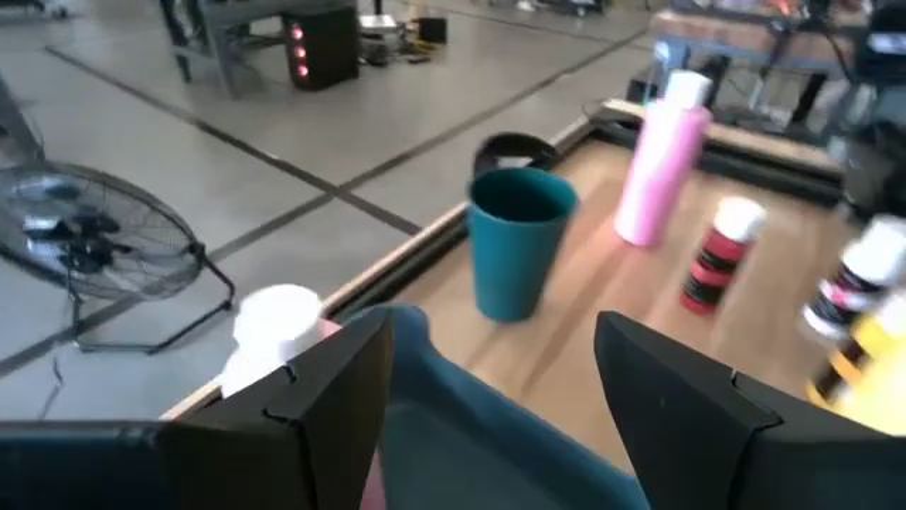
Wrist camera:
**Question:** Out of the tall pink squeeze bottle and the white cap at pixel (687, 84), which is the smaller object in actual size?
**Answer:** The white cap

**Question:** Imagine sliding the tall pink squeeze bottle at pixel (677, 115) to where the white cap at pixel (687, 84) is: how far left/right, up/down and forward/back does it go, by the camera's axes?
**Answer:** 0.006 m to the right, 0.025 m up, 0.006 m back

